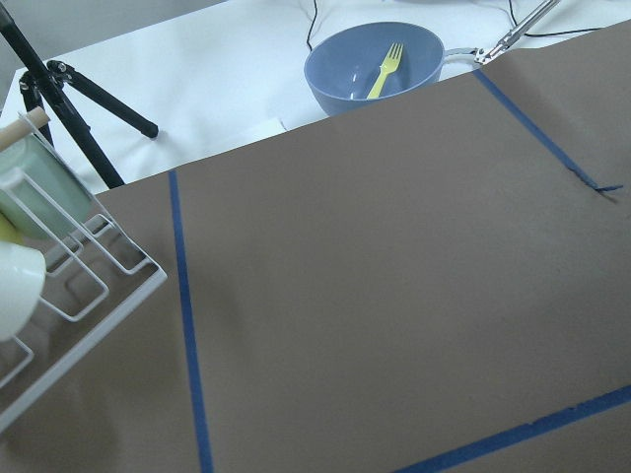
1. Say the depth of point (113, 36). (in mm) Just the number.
1056
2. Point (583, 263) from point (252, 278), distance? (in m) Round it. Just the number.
0.29
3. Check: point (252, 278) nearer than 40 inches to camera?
Yes.
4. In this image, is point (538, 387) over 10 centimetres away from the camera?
Yes.
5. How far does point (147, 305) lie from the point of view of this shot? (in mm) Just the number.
444
